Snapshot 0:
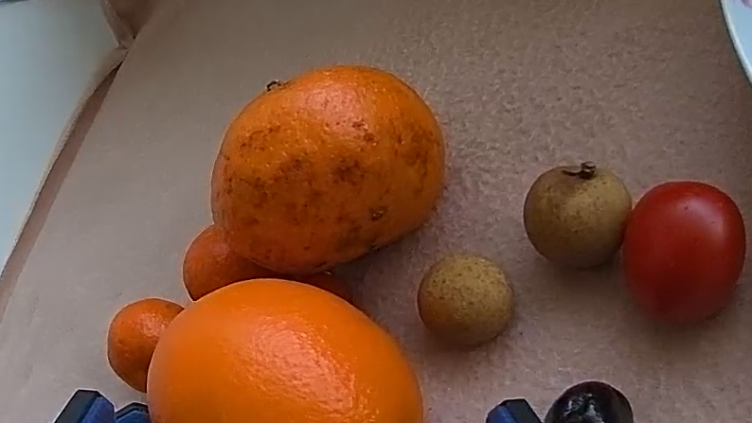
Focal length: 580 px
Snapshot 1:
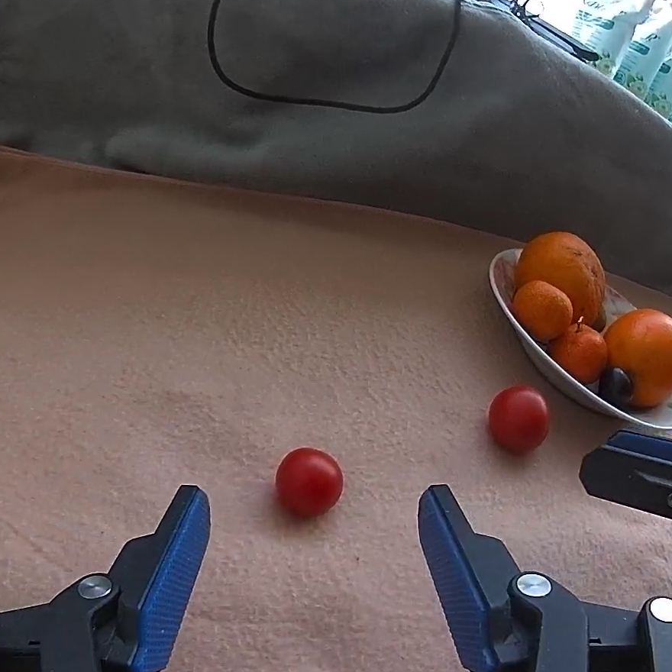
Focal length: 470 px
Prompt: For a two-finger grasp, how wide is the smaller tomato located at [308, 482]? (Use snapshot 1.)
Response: I'd say 26 mm.

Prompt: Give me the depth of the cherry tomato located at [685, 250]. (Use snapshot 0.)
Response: That's 107 mm.

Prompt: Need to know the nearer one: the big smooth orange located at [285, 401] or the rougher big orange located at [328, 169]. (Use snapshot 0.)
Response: Looks like the big smooth orange.

